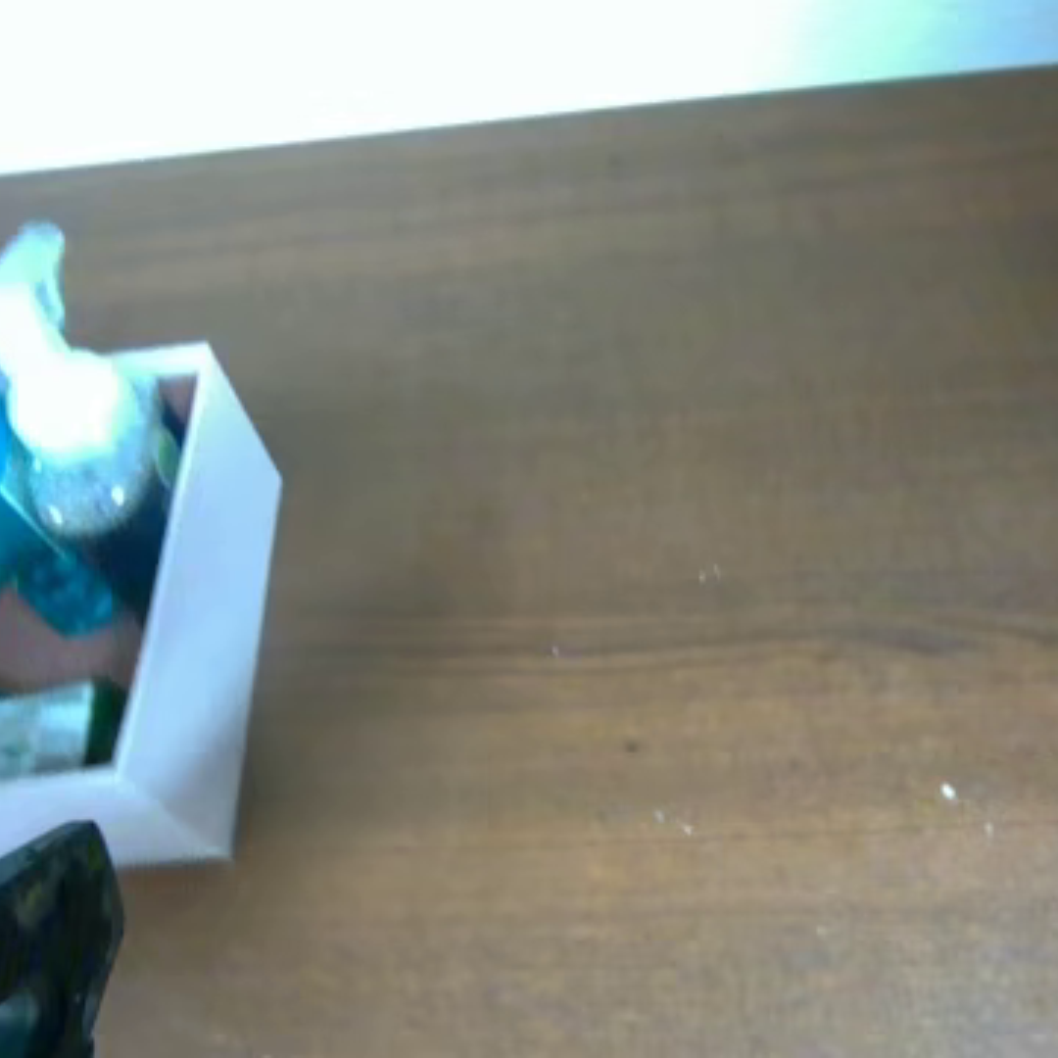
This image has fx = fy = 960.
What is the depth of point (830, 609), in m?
0.413
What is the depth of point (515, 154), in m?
0.627
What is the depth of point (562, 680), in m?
0.405
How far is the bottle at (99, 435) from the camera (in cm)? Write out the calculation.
Physical size ~ 5.2 cm
Edge pixels: (31, 462), (165, 411)
Size in the image = sqrt((165 - 31)**2 + (462 - 411)**2) = 143 px
Distance = focal length * physical size / size in the image = 960 * 5.2 / 143 = 34.9 cm
